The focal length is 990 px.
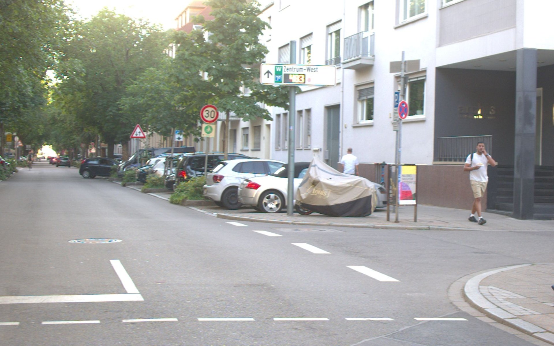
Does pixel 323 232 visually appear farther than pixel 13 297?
Yes

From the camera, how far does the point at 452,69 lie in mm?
28577

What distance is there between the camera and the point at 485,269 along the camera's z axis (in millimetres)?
13308

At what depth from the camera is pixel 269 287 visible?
439 inches

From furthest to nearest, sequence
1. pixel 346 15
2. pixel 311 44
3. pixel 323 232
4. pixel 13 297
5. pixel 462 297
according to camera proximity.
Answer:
pixel 311 44 → pixel 346 15 → pixel 323 232 → pixel 462 297 → pixel 13 297

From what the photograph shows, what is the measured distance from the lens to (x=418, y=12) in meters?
31.2

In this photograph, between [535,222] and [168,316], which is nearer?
[168,316]

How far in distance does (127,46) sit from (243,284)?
173 ft

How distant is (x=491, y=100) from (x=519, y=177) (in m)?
3.45

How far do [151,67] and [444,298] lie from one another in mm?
55203

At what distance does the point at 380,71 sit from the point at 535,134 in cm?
1144

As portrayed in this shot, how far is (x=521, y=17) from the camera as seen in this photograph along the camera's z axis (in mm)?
24136

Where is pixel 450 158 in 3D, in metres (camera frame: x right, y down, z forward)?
(5.04, -0.32, 28.38)

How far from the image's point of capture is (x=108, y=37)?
61411 mm

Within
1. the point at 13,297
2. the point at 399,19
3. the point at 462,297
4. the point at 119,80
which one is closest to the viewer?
the point at 13,297

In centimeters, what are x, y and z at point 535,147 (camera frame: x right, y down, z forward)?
(614, -51, 2328)

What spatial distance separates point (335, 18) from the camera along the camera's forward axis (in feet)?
131

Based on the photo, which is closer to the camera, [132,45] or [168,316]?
[168,316]

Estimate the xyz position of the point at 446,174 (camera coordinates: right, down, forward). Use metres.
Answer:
(4.87, 0.13, 28.15)

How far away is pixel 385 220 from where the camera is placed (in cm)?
2226

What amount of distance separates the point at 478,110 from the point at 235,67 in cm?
738

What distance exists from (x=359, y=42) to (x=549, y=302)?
25454 mm

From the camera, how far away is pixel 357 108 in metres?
36.4
